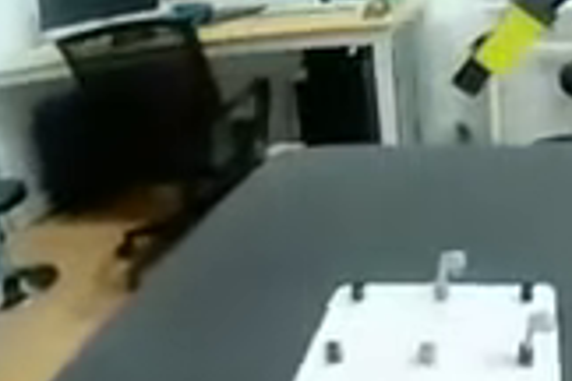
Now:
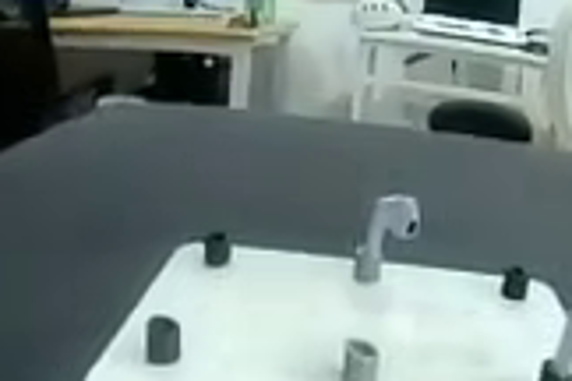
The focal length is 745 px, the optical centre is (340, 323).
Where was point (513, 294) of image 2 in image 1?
[526, 297]
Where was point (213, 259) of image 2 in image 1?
[356, 297]
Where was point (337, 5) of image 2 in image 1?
out of view
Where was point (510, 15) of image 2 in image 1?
out of view
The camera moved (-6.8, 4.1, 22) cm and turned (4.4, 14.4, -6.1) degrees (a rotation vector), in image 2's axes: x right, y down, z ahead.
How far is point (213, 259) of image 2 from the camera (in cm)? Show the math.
In image 1: (356, 297)
Lens distortion: small
Corrected for the turn = (356, 297) rotated by (-4.4, -14.4, 6.1) degrees = (166, 346)
Disparity in y = 346 - 259 = 87 px
Pixels from centre = 346 - 323 = 23 px
Depth = (focal length * move down - pixels from centre * move ahead) / disparity = (745 * 4.1 - 23 * 22) / 87 = (3054.5 - 506) / 87 = 2548.5 / 87 = 29.3 cm
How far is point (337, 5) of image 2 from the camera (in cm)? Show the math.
In image 1: out of view, so can't triangulate
Estimated depth: about 238.7 cm
